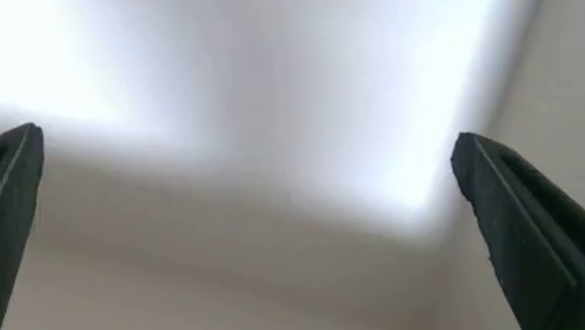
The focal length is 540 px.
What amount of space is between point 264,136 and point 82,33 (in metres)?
0.13

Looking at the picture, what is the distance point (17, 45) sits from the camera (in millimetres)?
300

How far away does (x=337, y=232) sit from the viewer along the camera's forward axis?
0.35 meters

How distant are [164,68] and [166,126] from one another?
36 millimetres

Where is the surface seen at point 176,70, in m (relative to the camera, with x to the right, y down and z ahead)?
(-0.072, -0.058, 0.327)

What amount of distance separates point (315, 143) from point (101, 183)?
0.14 meters

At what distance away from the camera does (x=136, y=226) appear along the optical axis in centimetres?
32.9

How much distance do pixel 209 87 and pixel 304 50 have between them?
6.3cm

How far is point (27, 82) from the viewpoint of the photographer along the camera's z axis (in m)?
0.30

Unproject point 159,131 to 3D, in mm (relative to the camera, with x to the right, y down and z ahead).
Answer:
(-82, -21, 328)

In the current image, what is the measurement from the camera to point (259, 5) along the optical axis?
32.8cm

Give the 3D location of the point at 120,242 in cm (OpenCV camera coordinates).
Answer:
(-10.8, 4.9, 32.8)

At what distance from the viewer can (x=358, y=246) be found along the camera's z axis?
0.35 metres

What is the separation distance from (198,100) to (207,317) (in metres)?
0.13

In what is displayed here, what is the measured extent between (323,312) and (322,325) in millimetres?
21

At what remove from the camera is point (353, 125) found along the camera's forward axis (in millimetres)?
354

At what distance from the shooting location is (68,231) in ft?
1.05

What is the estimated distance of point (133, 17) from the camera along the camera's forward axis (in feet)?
1.04
